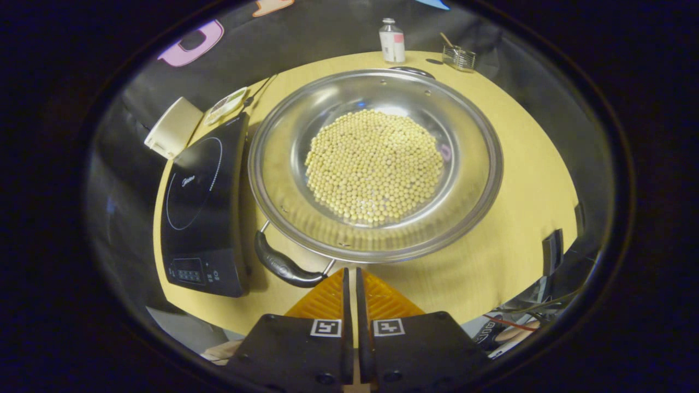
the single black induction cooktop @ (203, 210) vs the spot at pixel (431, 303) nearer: spot at pixel (431, 303)
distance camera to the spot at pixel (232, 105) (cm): 35.4
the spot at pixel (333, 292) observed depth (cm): 10.1
